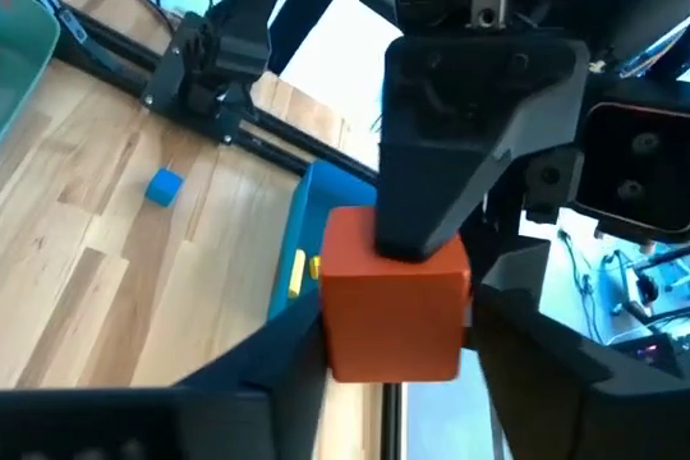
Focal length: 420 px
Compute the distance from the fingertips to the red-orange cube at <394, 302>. Roughly 0.024 m.
